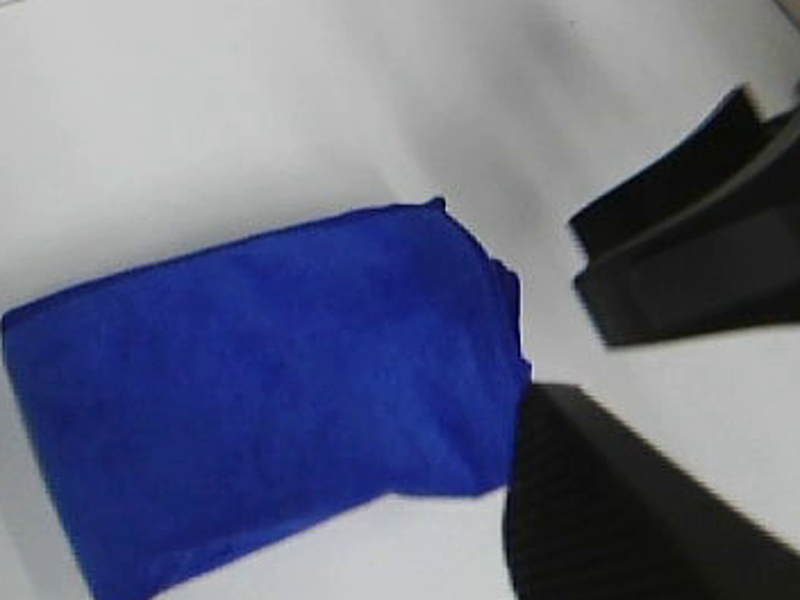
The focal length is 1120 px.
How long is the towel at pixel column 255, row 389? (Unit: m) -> 0.181m.
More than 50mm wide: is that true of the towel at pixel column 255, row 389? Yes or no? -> Yes.
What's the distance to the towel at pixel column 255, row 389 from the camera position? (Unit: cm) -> 37.4cm.
